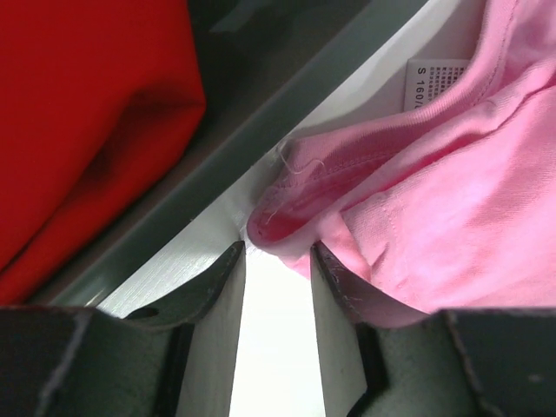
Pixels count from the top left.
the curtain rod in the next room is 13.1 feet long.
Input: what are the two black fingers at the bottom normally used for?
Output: gripping and picking things up
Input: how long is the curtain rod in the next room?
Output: the curtain rod is 13.1 feet long.
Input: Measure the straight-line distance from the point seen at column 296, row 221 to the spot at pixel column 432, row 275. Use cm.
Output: 7.2
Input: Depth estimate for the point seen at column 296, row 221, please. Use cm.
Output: 13.6
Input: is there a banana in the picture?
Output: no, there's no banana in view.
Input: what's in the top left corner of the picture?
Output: it's a piece of red fabric.
